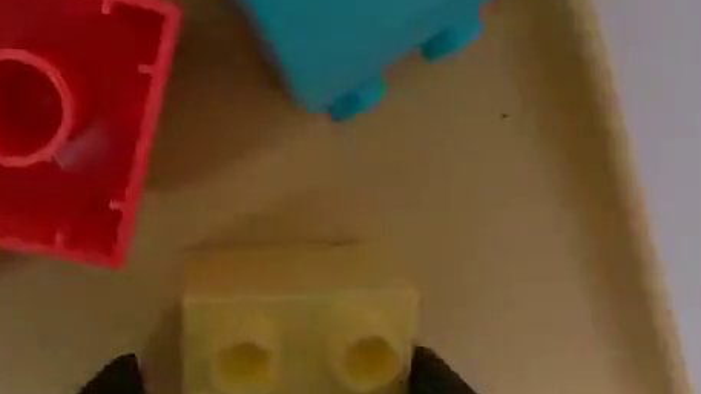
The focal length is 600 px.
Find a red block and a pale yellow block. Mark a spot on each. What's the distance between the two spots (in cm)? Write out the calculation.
Red block: at (9, 77), depth ≈ 7.4 cm
Pale yellow block: at (299, 334), depth ≈ 8.1 cm
Offset in the image plane ≈ 4.9 cm
Depth offset = 8.1 - 7.4 = 0.7 cm
Distance = √(offset in the image plane² + depth offset²) = √(4.9² + 0.7²) = 4.9 cm
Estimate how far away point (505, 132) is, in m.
0.098
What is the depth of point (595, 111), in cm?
9.9
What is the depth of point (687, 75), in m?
0.104
